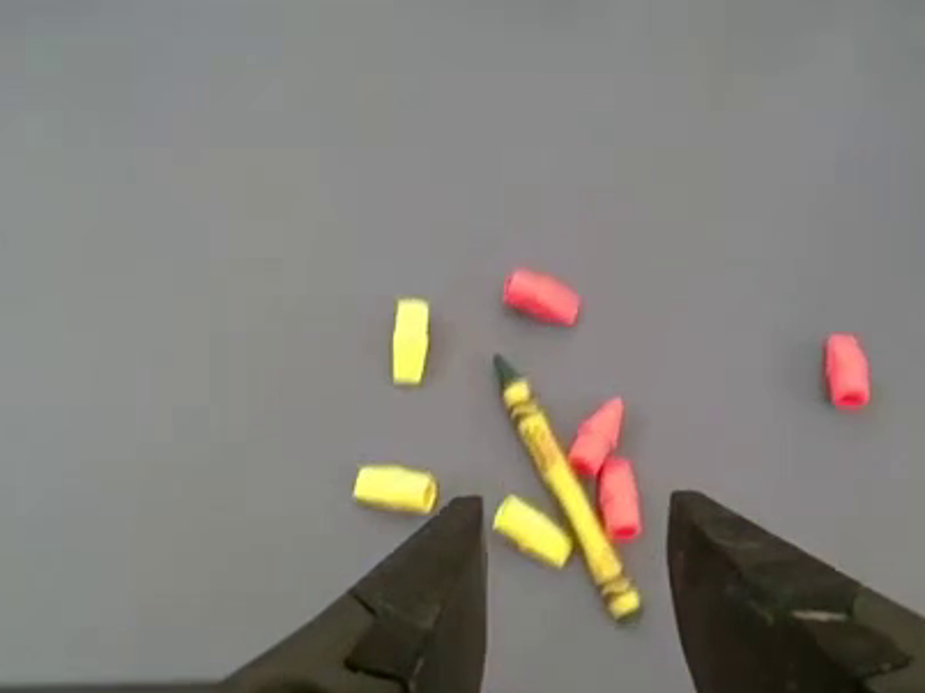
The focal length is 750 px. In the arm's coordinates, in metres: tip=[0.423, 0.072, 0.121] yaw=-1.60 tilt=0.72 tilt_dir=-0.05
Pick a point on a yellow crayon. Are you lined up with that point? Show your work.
Yellow crayon: pixel (604, 562)
Where the gripper would land if it went straight down: (534, 623)
Offset right in the image ≈ 0.020 m
Offset up in the image ≈ 0.018 m
Image right, in the arm's axes = (cos(yaw), sin(yaw)) = (cos(-1.60), sin(-1.60)) = (-0.029, -1.000)
Image up, in the arm's axes = (-sin(yaw), cos(yaw)) = (1.000, -0.029)
Move = offset right × image right + offset up × image up = 0.020 × (-0.029, -1.000) + 0.018 × (1.000, -0.029) = (0.017, -0.021) m
Target = tip + move = (0.423, 0.072) + (0.017, -0.021) = (0.440, 0.051) m
Distance to move = √(0.017² + (-0.021)²) = 0.027 m
Lined up (within 0.02 m)? 0.027 ≥ 0.02, so no
